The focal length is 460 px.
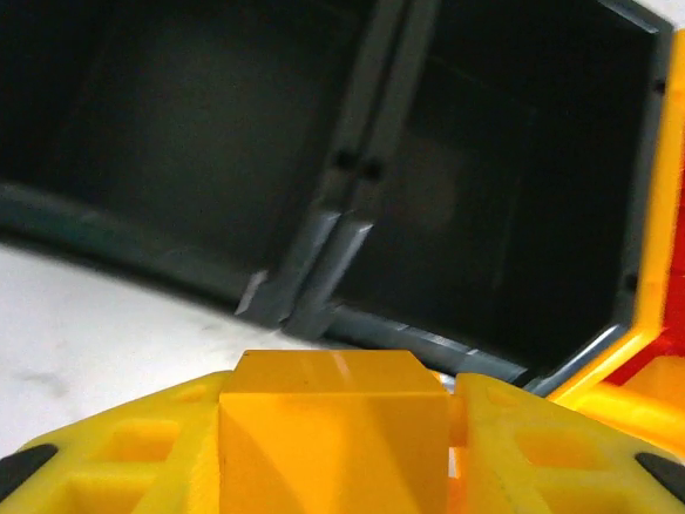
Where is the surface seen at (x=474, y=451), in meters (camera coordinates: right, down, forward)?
(0.019, 0.028, 0.065)

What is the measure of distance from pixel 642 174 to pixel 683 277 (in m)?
0.096

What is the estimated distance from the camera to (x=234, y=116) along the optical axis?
0.215 m

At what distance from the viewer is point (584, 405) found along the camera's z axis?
0.204 metres

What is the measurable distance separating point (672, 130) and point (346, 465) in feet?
0.660

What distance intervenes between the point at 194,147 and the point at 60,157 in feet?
0.177

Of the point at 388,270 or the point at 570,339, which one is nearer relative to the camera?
the point at 570,339

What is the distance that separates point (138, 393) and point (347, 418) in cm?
14.5

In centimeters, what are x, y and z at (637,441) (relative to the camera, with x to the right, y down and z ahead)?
(4.3, 2.7, 6.7)

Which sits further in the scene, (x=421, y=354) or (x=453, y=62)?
(x=453, y=62)

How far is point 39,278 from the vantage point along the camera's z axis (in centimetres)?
18.3

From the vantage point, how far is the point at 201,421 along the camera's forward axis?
0.071m

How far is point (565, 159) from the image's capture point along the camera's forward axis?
227mm

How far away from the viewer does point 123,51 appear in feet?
0.667

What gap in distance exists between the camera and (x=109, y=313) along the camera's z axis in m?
0.189

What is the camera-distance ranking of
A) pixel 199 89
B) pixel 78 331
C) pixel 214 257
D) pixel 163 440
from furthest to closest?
1. pixel 199 89
2. pixel 78 331
3. pixel 214 257
4. pixel 163 440

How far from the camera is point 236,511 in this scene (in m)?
0.069

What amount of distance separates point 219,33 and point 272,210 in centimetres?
9.0

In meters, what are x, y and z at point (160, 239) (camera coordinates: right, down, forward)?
(-0.063, -0.006, 0.158)

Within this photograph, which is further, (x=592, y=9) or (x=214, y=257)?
(x=592, y=9)

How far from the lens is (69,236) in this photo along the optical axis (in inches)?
6.15

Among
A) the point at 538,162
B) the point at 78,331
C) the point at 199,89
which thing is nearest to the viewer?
the point at 78,331

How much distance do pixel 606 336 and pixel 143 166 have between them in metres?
0.202
